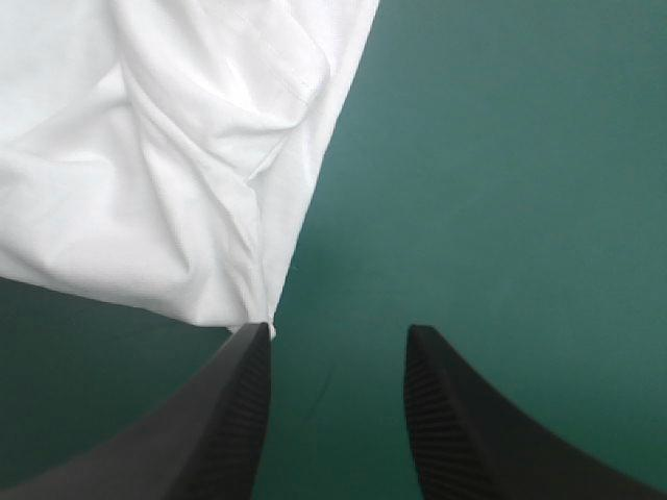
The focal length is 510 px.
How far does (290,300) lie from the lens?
24.5 centimetres

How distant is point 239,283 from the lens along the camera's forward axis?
9.04 inches

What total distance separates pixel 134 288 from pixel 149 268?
0.41 inches

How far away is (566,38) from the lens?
258mm

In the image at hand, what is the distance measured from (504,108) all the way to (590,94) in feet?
0.150

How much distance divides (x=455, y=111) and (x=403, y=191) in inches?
1.82

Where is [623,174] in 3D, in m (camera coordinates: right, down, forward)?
(0.149, -0.026, 0.266)

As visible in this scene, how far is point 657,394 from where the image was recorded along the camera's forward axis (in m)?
0.277

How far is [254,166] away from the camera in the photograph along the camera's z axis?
0.231m

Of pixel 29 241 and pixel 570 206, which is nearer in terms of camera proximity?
pixel 29 241

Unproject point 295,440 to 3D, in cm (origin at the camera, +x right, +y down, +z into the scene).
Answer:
(-1.8, 10.4, 25.0)

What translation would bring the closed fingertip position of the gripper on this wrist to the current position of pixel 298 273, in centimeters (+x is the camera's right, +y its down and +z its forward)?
(-1.7, -0.9, 12.3)

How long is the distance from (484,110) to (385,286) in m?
0.099

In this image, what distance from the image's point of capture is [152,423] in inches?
3.04

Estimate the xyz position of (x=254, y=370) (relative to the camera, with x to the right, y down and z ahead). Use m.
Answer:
(-0.015, 0.028, 0.101)

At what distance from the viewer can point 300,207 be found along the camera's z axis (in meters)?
0.239

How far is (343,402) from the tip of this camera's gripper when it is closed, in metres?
0.141

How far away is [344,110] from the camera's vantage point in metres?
0.244

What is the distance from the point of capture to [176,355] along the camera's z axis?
24.0cm

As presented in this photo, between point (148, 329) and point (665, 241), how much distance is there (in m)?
0.263

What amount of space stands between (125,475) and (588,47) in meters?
0.277

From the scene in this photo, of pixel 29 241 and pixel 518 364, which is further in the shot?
pixel 518 364

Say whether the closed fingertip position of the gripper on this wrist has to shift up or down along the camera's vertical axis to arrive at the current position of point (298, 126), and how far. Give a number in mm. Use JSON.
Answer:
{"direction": "up", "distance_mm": 78}

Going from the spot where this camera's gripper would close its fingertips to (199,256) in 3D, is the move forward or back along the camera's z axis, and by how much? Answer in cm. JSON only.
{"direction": "forward", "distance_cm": 10.3}
